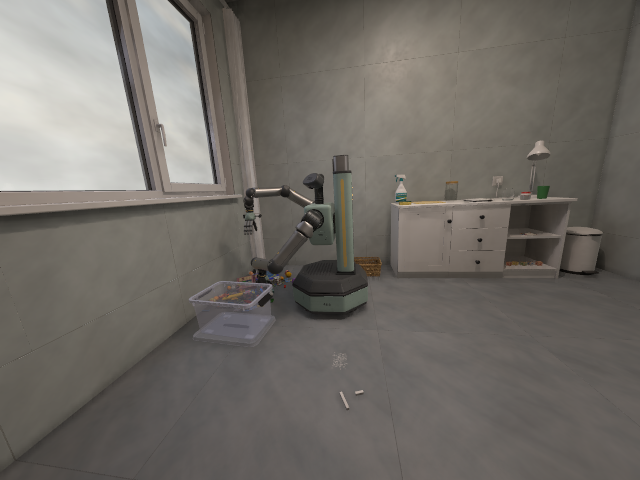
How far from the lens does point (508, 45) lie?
74.23 inches

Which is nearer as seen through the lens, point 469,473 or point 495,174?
point 469,473

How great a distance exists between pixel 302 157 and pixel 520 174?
2.062m

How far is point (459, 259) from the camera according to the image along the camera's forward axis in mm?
1925

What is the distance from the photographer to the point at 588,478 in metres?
0.625

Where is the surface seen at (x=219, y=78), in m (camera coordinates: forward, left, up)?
(1.964, 0.877, 1.410)

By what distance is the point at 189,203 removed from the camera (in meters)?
1.572

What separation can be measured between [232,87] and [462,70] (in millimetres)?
2070

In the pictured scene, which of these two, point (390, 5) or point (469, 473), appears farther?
point (390, 5)

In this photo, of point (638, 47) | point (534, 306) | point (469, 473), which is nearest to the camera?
point (469, 473)

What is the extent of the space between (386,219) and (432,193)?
0.500 metres

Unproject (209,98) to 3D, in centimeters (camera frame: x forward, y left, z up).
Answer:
(192.1, 94.3, 120.8)

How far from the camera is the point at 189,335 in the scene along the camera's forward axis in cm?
138.1

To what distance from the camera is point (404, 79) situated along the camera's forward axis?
6.713ft

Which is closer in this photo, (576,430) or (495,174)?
(576,430)

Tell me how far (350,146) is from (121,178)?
113.37 inches

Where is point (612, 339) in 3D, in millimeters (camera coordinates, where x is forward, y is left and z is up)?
(1146, -1490, -507)

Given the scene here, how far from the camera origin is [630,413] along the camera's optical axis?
78.8 cm

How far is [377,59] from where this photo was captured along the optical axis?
2043mm

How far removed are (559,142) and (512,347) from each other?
1.995m

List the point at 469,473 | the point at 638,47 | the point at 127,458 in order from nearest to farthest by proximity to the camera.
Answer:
the point at 469,473, the point at 127,458, the point at 638,47

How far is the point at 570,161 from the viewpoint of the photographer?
6.559 feet

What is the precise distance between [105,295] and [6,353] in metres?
0.320
